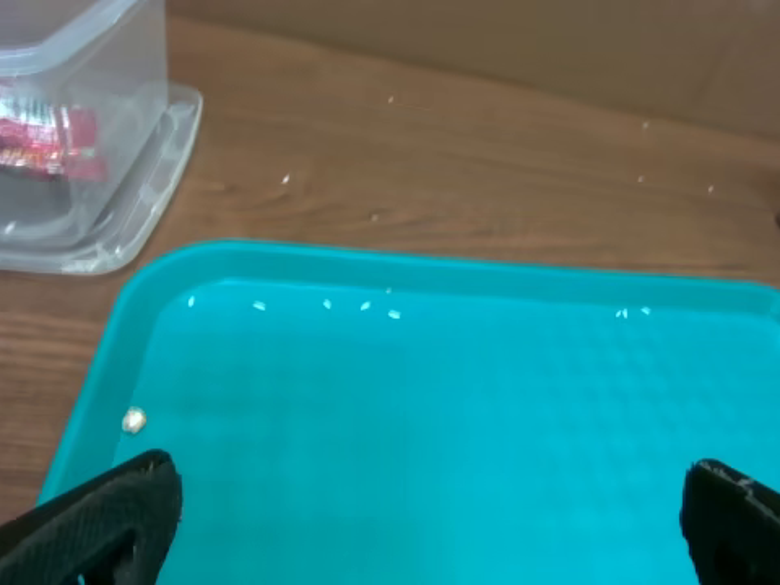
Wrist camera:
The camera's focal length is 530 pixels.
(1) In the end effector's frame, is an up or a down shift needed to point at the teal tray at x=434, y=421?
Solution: Down.
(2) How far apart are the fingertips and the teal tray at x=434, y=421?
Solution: 14.5 cm.
